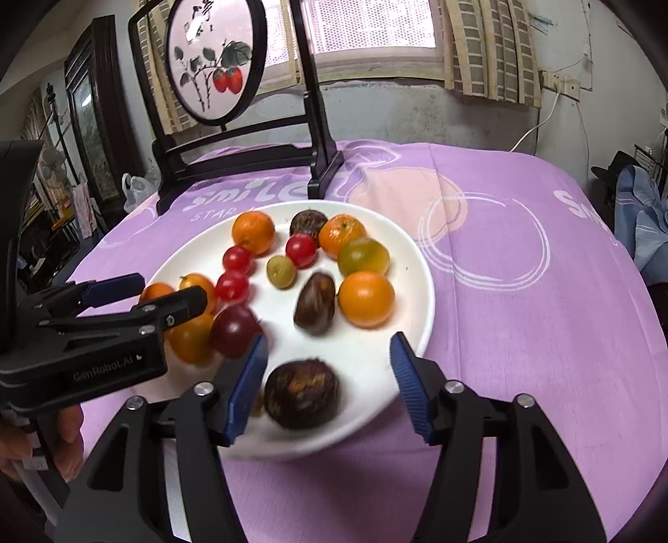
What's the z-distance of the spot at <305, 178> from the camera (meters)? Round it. 0.38 meters
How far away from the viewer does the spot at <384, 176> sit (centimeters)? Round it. 33 centimeters
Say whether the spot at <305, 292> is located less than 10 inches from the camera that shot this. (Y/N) Y
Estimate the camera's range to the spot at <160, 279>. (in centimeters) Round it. 22 centimeters
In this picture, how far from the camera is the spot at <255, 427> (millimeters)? 129 millimeters
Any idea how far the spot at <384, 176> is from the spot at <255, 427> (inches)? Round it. 13 inches
